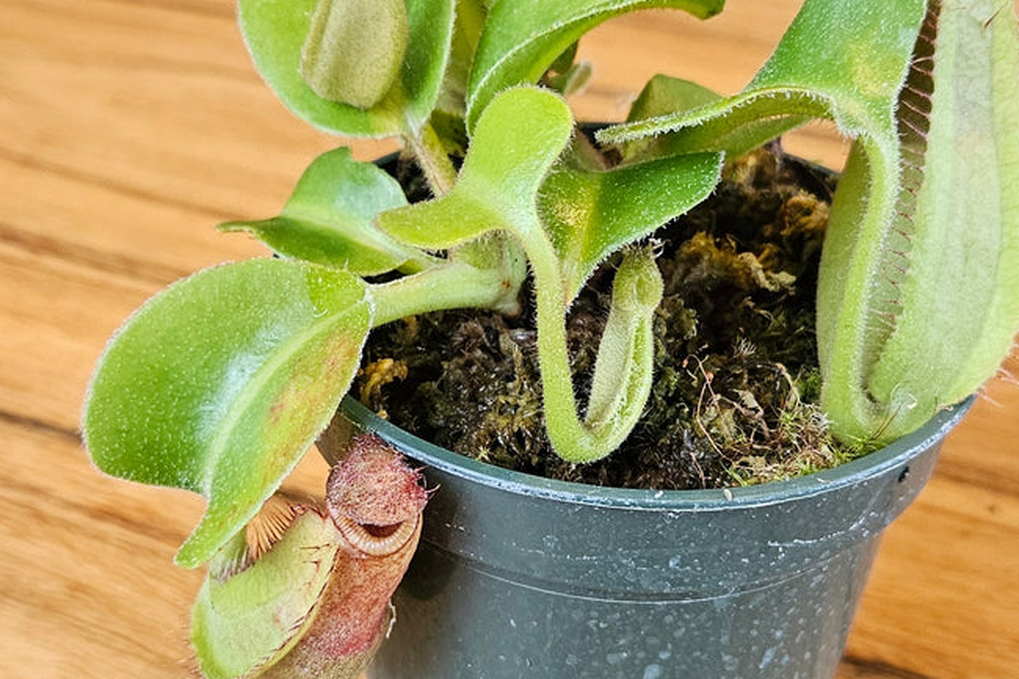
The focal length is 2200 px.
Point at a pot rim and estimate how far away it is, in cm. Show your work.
Position in the image: (663, 499)
Edges: (339, 414), (936, 442)
Apparent size = √((936 - 339)² + (442 - 414)²) = 598 px
Physical size ≈ 8.5 cm
Depth = focal length × physical size / apparent size = 2200 × 8.5 / 598 = 31.3 cm
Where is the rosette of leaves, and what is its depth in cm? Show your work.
Position in the image: (554, 195)
Edges: (91, 383), (1008, 7)
Apparent size = √((1008 - 91)² + (383 - 7)²) = 991 px
Physical size ≈ 14.6 cm
Depth = focal length × physical size / apparent size = 2200 × 14.6 / 991 = 32.4 cm
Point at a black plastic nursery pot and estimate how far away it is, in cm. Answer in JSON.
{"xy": [616, 664], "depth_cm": 33.4}
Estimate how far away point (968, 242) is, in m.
0.326
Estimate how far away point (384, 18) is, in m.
0.324
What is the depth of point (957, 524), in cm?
45.8
